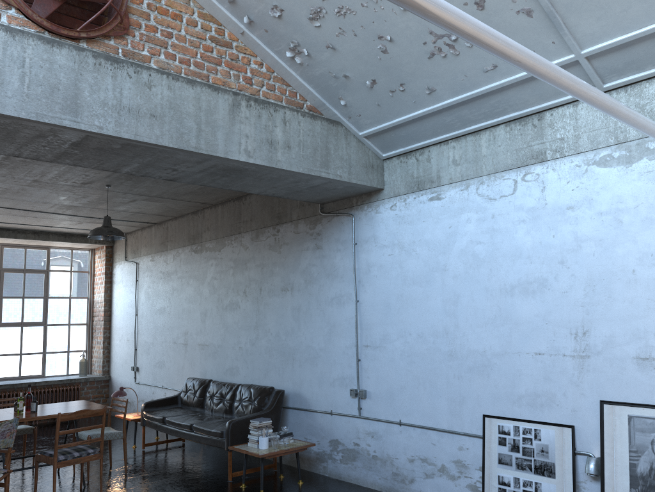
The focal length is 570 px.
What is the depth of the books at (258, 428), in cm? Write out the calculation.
Opposite edges: (249, 427), (272, 425)
Physical size ≈ 28.1 cm
Apparent size = √((272 - 249)² + (427 - 425)²) = 23 px
Depth = focal length × physical size / apparent size = 570 × 28.1 / 23 = 696.4 cm
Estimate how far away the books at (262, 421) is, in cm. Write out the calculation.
Opposite edges: (249, 421), (272, 421)
Physical size ≈ 26.8 cm
Apparent size = 272 - 249 = 23 px
Depth = focal length × physical size / apparent size = 570 × 26.8 / 23 = 664.2 cm
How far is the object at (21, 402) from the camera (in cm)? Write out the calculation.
Opposite edges: (21, 392), (21, 414)
Physical size ≈ 27.4 cm
Apparent size = 414 - 392 = 22 px
Depth = focal length × physical size / apparent size = 570 × 27.4 / 22 = 709.9 cm
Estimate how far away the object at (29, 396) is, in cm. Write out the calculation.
Opposite edges: (29, 384), (29, 411)
Physical size ≈ 33.8 cm
Apparent size = 411 - 384 = 27 px
Depth = focal length × physical size / apparent size = 570 × 33.8 / 27 = 713.6 cm
